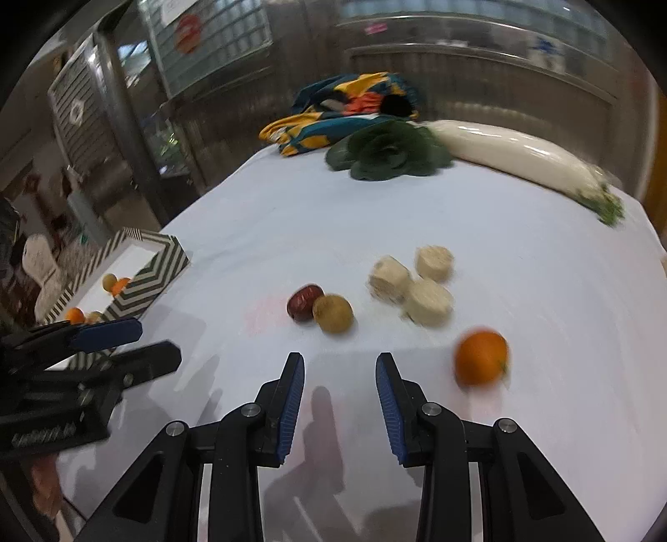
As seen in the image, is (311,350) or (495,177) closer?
(311,350)

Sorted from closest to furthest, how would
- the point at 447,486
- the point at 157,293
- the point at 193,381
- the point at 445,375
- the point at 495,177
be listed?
the point at 447,486 < the point at 445,375 < the point at 193,381 < the point at 157,293 < the point at 495,177

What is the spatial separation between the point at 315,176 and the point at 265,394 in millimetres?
329

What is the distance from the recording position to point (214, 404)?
0.144 meters

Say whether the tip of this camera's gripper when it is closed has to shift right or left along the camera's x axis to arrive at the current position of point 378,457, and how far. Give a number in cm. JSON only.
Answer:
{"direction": "right", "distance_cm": 2.1}

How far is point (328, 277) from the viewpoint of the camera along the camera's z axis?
20.2cm

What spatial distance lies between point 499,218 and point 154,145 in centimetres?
210.8

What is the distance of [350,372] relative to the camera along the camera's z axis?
147 millimetres

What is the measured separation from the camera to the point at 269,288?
20.5 centimetres

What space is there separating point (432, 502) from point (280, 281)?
0.619 ft

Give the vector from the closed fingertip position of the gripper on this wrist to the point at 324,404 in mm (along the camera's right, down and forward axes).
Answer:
(-7, 25, 7)

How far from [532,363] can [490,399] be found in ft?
0.133

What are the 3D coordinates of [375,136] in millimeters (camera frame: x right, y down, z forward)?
(52, -205, 282)

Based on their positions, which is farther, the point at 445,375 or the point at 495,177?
the point at 495,177

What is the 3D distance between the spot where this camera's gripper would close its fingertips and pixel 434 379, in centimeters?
5.7

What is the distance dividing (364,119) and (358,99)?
96mm

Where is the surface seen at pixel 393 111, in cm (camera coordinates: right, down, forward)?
(11.6, -37.1, 41.0)

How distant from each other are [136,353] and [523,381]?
21.5cm

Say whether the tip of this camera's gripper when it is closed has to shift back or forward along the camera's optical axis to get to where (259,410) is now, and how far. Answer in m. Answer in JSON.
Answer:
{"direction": "back", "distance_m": 0.052}

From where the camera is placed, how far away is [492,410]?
114 millimetres

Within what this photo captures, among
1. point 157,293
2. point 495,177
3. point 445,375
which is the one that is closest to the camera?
point 445,375

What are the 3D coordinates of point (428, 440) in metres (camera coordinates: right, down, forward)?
(0.028, 0.044, 0.066)

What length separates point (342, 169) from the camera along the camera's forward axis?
34.3 cm

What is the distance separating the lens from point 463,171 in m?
0.295

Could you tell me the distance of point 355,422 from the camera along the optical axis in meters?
0.127

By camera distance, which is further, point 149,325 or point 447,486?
point 149,325

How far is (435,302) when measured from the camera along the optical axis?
0.485 feet
